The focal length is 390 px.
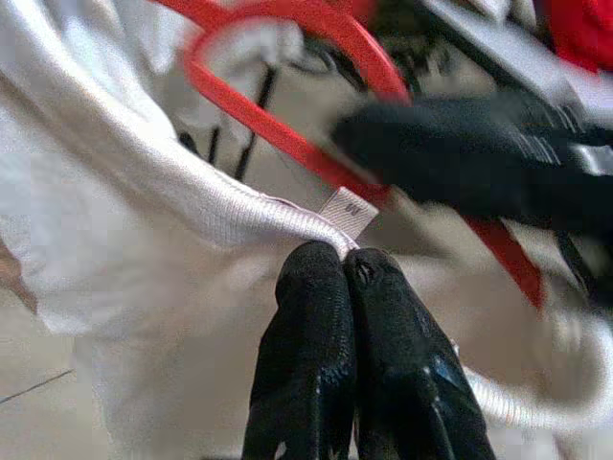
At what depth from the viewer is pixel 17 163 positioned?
0.466ft

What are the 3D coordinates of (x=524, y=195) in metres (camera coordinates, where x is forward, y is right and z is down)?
(0.093, 0.051, -0.008)

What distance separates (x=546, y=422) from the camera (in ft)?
0.288

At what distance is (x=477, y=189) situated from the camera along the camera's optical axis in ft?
0.314

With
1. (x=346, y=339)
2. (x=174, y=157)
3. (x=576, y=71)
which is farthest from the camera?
(x=576, y=71)

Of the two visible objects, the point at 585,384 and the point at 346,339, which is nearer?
the point at 346,339

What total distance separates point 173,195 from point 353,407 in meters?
0.062

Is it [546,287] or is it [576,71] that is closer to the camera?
[546,287]

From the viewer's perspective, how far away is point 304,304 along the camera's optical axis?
0.223ft

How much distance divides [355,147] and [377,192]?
0.044 feet

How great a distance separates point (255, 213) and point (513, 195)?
0.205ft

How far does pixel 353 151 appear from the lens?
100 millimetres

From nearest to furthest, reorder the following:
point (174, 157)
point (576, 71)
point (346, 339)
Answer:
point (346, 339)
point (174, 157)
point (576, 71)

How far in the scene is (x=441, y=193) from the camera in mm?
98

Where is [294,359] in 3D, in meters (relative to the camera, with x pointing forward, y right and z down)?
(0.059, -0.002, 0.020)

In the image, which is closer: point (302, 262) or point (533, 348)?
point (302, 262)

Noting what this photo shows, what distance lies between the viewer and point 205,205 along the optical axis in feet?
0.301

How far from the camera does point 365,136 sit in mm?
99

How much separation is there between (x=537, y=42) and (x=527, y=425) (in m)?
0.624

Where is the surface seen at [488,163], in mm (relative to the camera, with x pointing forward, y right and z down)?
(93, 42, -16)

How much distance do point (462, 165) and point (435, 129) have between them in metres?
0.011

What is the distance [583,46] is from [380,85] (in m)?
0.605

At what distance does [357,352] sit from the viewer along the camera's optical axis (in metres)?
0.064
